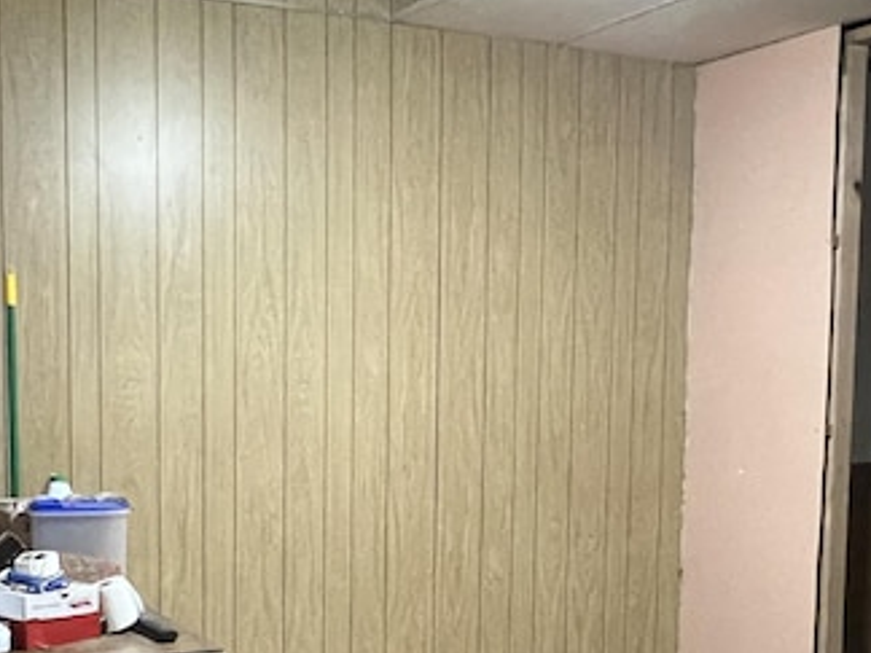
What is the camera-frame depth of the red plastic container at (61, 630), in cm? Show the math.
Edges: (10, 637), (103, 627)
Physical size parallel to the image plane ≈ 17.7 cm
Apparent size = √((103 − 10)² + (637 − 627)²) = 94 px
Focal length ≈ 1190 px
Distance = focal length × physical size ÷ apparent size = 1190 × 17.7 ÷ 94 = 224.1 cm
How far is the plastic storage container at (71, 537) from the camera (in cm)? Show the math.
Edges: (28, 533), (129, 533)
Physical size parallel to the image plane ≈ 22.9 cm
Apparent size = 129 − 28 = 101 px
Distance = focal length × physical size ÷ apparent size = 1190 × 22.9 ÷ 101 = 269.8 cm
